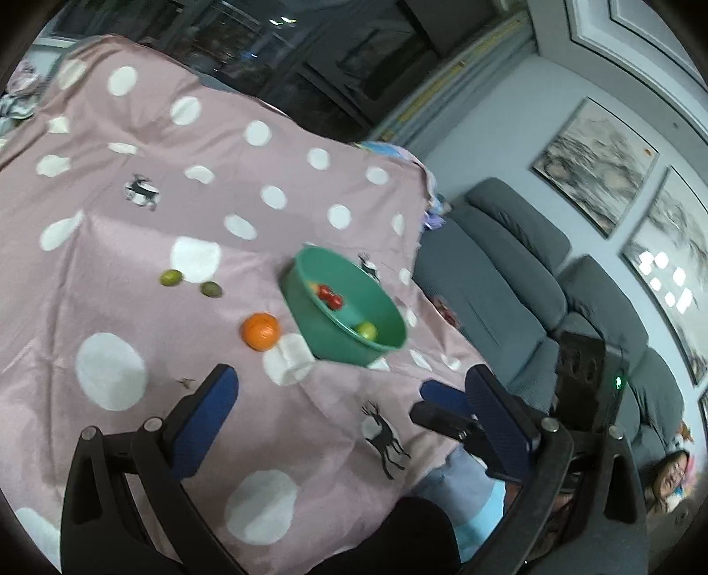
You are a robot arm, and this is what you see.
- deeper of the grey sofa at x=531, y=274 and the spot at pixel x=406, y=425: the grey sofa at x=531, y=274
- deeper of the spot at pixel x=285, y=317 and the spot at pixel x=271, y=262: the spot at pixel x=271, y=262
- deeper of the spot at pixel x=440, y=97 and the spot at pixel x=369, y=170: the spot at pixel x=440, y=97
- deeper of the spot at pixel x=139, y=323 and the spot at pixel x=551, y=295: the spot at pixel x=551, y=295
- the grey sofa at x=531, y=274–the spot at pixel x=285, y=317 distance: 105.8cm
